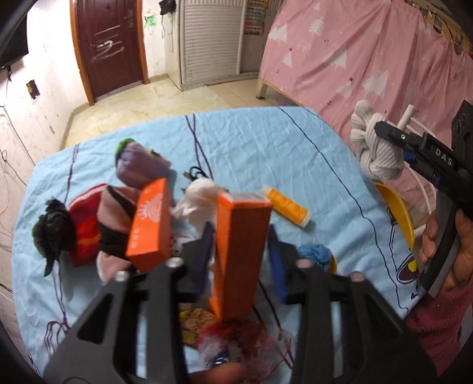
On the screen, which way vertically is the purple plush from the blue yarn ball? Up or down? Up
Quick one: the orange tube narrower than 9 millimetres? Nope
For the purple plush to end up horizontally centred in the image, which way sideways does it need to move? Right
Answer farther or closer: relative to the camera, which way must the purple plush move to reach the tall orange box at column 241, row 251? Closer
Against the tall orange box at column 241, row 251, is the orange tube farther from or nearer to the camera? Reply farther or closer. Farther
